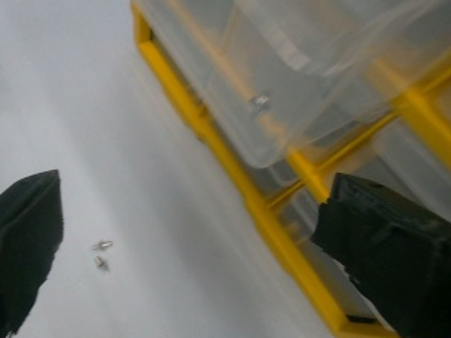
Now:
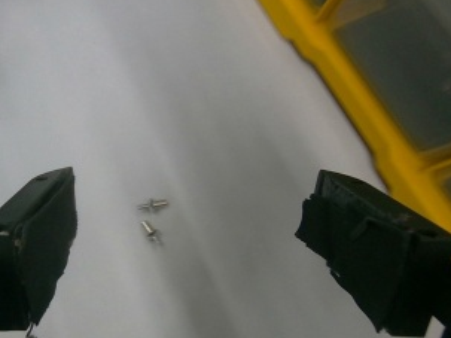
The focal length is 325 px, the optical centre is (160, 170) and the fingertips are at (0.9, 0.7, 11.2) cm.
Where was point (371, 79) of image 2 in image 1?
[234, 153]
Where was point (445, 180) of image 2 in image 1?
[278, 215]
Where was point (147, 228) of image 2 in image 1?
[98, 261]
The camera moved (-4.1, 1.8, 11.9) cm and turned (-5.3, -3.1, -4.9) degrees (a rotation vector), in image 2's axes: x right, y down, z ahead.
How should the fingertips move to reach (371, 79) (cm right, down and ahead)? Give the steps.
Match in image 1: (234, 153)
Lens distortion: small
Corrected for the turn = (234, 153) rotated by (5.3, 3.1, 4.9) degrees = (256, 130)
Disparity in x = 256 − 371 = -115 px
Pixels from centre = 256 − 160 = 96 px
Depth = (focal length × move right − pixels from centre × move ahead) / disparity = (325 × (-4.1) − 96 × 11.9) / (-115) = (-1332.5 − 1142.4) / (-115) = -2474.9 / (-115) = 21.5 cm
Right of the camera ≈ 14.1 cm
Down from the camera ≈ -6.1 cm
Offset = (right, down, depth) − fingertips = (14.1, -6.1, 21.5) − (0.9, 0.7, 11.2) = (13.2, -6.8, 10.3) cm
Between the fingers? no
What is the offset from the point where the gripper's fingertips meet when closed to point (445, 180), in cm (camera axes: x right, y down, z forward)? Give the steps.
Match in image 1: (278, 215)
Lens distortion: small
Corrected for the turn = (278, 215) rotated by (5.3, 3.1, 4.9) degrees = (294, 196)
Disparity in x = 294 − 445 = -151 px
Pixels from centre = 294 − 160 = 134 px
Depth = (focal length × move right − pixels from centre × move ahead) / disparity = (325 × (-4.1) − 134 × 11.9) / (-151) = (-1332.5 − 1594.6) / (-151) = -2927.1 / (-151) = 19.4 cm
Right of the camera ≈ 17.3 cm
Down from the camera ≈ 0.6 cm
Offset = (right, down, depth) − fingertips = (17.3, 0.6, 19.4) − (0.9, 0.7, 11.2) = (16.4, -0.1, 8.2) cm
Between the fingers? no
